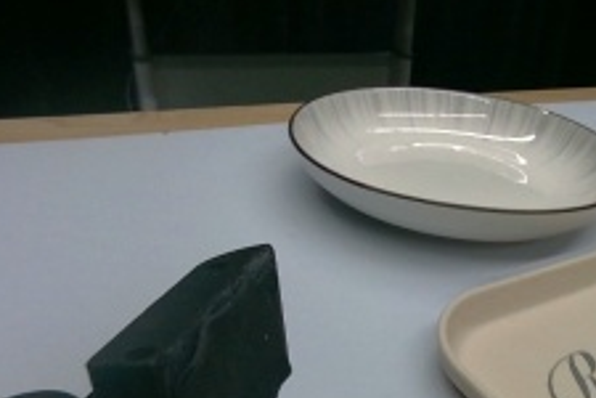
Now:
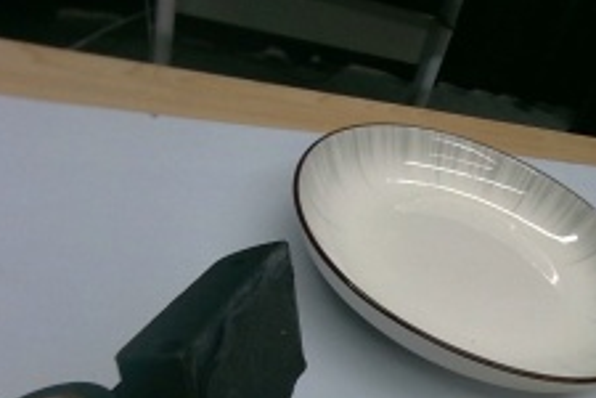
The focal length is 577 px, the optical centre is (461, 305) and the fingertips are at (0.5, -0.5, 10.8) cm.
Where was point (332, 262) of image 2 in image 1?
[332, 170]
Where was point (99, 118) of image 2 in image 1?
[122, 141]
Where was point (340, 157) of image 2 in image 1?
[323, 118]
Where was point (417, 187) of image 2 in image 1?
[393, 133]
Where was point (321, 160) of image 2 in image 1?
[308, 121]
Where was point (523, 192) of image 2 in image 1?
[489, 116]
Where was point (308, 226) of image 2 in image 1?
[308, 154]
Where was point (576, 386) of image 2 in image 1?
[562, 215]
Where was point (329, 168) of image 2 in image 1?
[316, 127]
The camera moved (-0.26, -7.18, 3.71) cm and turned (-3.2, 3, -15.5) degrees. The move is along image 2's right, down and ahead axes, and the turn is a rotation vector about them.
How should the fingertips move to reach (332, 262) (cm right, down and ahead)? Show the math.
Match in image 1: (332, 170)
Lens distortion: small
Corrected for the turn = (332, 170) rotated by (3.2, -3, 15.5) degrees = (344, 99)
Shift in y = 99 - 262 = -163 px
Pixels from centre = 99 - 305 = -206 px
Depth = (focal length * move down - pixels from centre * move ahead) / shift = (577 * (-7.18) - (-206) * 3.71) / (-163) = (-4142.86 - (-764.26)) / (-163) = -3378.6 / (-163) = 20.7 cm
Right of the camera = (x - centre x) * depth / focal length = (332 - 461) * 20.7 / 577 = -4.6 cm
Down from the camera = (y - centre y) * depth / focal length = (262 - 305) * 20.7 / 577 = -1.5 cm
Offset = (right, down, depth) - fingertips = (-4.6, -1.5, 20.7) - (0.5, -0.5, 10.8) = (-5.1, -1.0, 9.9) cm
Between the fingers? no
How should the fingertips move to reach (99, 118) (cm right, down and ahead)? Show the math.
Match in image 1: (122, 141)
Lens distortion: small
Corrected for the turn = (122, 141) rotated by (3.2, -3, 15.5) degrees = (137, 6)
Shift in y = 6 - 118 = -112 px
Pixels from centre = 6 - 305 = -299 px
Depth = (focal length * move down - pixels from centre * move ahead) / shift = (577 * (-7.18) - (-299) * 3.71) / (-112) = (-4142.86 - (-1109.29)) / (-112) = -3033.57 / (-112) = 27.1 cm
Right of the camera ~ -17.2 cm
Down from the camera ~ -8.9 cm
Offset = (right, down, depth) - fingertips = (-17.2, -8.9, 27.1) - (0.5, -0.5, 10.8) = (-17.7, -8.4, 16.3) cm
Between the fingers? no
